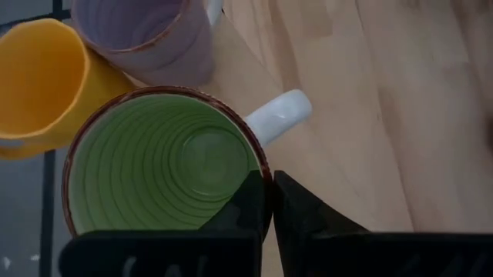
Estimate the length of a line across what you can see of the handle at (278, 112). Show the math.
Physical size ≈ 1.9 cm
Endpoints: (270, 101), (289, 128)
Size in pixels = √((289 - 270)² + (128 - 101)²) = 33 px
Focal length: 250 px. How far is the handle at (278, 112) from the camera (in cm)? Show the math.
Depth = focal length × physical size / size in pixels = 250 × 1.9 / 33 = 14.4 cm
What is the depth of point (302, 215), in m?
0.067
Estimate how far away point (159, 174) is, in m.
0.145
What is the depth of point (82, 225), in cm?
10.9
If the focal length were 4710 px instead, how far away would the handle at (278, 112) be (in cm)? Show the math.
Depth = focal length × physical size / size in pixels = 4710 × 1.9 / 33 = 271.2 cm
